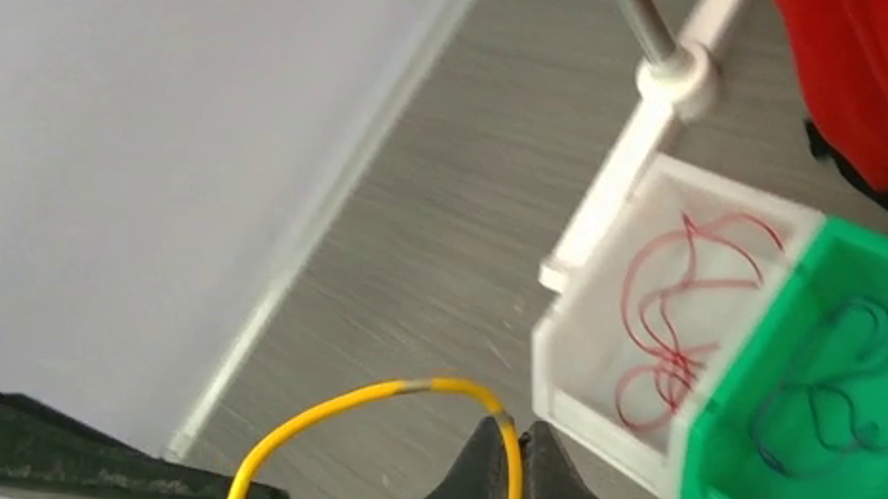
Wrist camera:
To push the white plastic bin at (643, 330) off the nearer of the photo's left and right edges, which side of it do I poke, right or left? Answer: Left.
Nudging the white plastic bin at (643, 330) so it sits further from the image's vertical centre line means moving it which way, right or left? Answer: Right.
